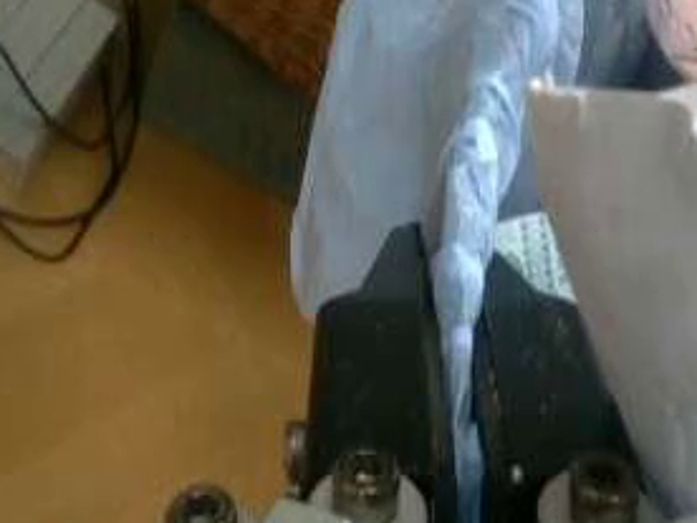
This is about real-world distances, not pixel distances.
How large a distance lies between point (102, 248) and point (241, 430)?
241 millimetres

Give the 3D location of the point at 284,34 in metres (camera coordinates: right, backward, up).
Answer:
(-0.085, -1.104, 0.227)

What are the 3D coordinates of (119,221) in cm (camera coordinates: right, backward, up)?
(-28.8, -104.8, 3.8)

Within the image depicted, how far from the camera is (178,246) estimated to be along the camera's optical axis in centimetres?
107.1

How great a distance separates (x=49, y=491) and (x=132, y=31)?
1.773ft

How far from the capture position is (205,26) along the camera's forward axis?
1.109 metres

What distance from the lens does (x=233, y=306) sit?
42.18 inches

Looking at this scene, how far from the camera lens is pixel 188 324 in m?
1.026

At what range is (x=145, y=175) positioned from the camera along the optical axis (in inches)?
43.05

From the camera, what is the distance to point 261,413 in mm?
1021

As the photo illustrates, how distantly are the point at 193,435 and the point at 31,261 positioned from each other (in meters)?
0.242

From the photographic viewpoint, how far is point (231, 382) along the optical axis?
102.1cm

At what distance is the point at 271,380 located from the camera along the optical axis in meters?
1.049

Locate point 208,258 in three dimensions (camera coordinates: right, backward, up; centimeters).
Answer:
(-18.3, -108.4, 0.2)

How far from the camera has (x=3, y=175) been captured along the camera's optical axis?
0.999 metres
